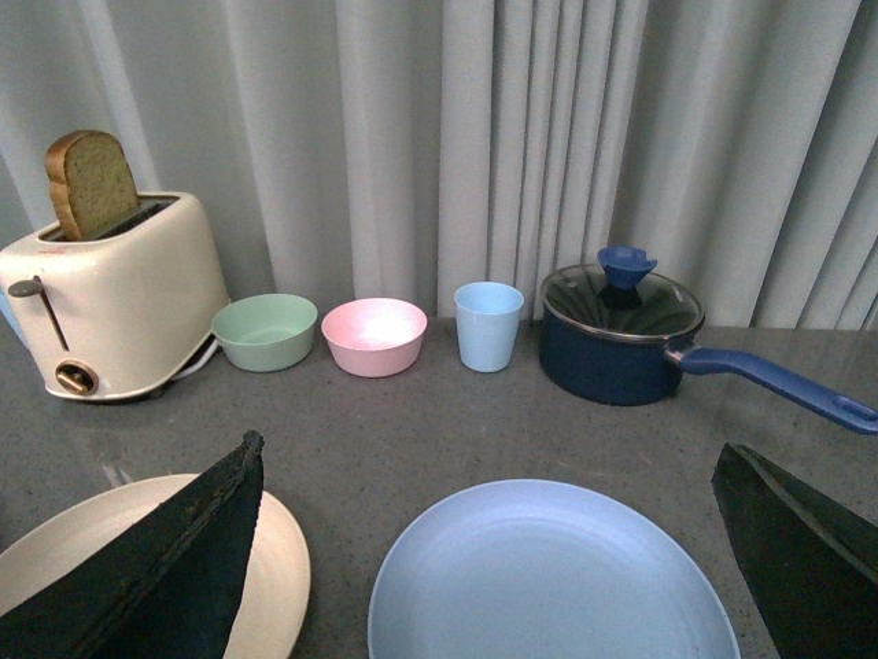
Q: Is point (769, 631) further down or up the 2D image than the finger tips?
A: Down
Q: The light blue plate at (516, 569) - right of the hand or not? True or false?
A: True
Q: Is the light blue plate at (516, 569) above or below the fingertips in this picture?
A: Below
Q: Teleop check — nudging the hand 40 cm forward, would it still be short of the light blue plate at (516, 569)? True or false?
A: False
